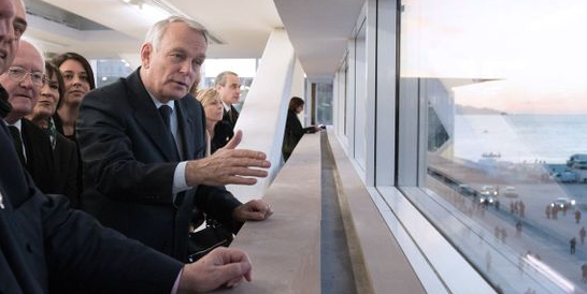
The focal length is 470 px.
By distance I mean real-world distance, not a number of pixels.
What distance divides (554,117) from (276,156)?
5686 mm

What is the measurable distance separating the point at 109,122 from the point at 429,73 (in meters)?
2.06

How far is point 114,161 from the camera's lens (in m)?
1.68

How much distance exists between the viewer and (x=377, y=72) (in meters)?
3.63

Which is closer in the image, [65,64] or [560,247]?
[560,247]

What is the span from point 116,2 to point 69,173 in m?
5.44

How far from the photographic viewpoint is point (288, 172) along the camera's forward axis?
4.42m

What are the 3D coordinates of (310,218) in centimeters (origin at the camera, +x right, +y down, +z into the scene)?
(8, 34, 229)

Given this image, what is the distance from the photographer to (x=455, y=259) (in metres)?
1.86

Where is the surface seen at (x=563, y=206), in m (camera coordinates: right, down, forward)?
(0.73, 0.16, 1.27)

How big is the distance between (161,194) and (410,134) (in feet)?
7.84

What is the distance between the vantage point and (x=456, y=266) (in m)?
1.77

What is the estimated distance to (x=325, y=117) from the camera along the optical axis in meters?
18.6

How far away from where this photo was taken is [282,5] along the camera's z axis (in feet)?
13.0

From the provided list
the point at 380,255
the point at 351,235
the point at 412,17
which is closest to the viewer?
the point at 380,255

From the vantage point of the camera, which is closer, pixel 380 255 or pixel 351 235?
pixel 380 255

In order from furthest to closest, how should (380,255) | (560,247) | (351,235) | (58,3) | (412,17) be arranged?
(58,3)
(412,17)
(351,235)
(380,255)
(560,247)

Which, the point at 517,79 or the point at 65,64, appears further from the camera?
the point at 65,64

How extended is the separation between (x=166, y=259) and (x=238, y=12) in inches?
255

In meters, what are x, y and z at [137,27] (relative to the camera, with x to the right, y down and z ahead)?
(-2.78, -2.13, 8.43)

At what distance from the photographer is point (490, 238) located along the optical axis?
1.88 metres

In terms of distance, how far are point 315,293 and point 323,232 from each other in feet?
4.81

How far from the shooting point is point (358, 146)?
546cm
